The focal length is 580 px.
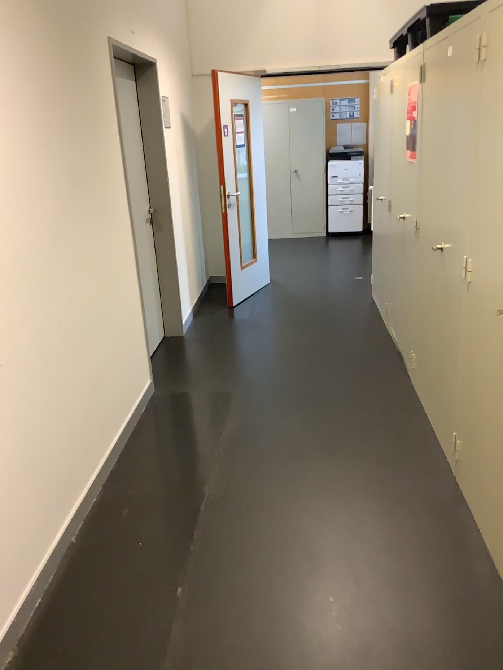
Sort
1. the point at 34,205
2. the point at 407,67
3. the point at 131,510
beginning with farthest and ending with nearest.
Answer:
the point at 407,67, the point at 131,510, the point at 34,205

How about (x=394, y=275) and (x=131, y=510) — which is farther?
(x=394, y=275)

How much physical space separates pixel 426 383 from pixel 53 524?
6.45ft

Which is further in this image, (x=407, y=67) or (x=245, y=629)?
(x=407, y=67)

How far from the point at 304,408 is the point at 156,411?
0.86 metres

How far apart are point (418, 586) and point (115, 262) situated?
6.80 ft

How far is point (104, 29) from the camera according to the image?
2.87 metres

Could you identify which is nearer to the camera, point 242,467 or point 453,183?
point 453,183

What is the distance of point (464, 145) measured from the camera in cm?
222

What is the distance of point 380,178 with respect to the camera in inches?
174

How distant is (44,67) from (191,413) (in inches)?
74.9

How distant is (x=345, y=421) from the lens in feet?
10.3

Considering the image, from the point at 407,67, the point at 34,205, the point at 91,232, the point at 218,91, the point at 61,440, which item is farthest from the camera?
the point at 218,91

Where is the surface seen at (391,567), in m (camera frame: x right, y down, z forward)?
(0.50, 0.84, 2.08)

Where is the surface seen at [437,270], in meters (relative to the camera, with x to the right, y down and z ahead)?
(0.88, -0.31, 2.72)

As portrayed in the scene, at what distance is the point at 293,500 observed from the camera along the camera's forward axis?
2499 mm

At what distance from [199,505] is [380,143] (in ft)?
10.1

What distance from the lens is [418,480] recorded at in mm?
2566

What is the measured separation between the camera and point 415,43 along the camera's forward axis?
3407 millimetres

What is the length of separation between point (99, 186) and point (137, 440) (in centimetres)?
131

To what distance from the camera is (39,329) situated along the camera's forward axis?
81.9 inches

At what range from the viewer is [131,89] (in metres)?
3.89

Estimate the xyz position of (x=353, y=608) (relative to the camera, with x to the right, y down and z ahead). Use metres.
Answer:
(0.34, 0.90, 1.92)
